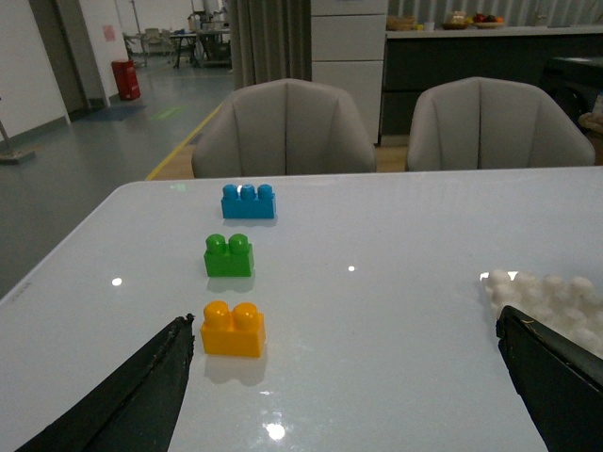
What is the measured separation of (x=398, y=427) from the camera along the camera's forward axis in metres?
0.35

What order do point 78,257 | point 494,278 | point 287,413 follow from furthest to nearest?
1. point 78,257
2. point 494,278
3. point 287,413

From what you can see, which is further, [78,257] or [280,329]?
[78,257]

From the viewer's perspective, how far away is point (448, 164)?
3.488 ft

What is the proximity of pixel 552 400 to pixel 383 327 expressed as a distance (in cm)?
38.9

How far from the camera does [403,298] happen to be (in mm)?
503

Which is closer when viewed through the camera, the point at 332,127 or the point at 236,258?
the point at 236,258

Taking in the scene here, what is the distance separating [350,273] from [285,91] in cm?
70.0

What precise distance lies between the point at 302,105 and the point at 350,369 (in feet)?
2.70

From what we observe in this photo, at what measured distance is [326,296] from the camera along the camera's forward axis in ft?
1.68

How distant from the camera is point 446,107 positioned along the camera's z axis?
3.400 ft

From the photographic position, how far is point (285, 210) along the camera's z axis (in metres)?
0.74

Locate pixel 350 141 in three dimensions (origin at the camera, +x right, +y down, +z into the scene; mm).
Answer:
(128, -237, 993)

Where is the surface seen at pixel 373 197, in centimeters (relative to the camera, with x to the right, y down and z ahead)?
(15.1, -7.2, 78.9)

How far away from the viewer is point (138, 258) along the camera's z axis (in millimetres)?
610

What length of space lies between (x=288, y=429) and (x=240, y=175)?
32.85 inches

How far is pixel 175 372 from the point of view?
3.53 inches
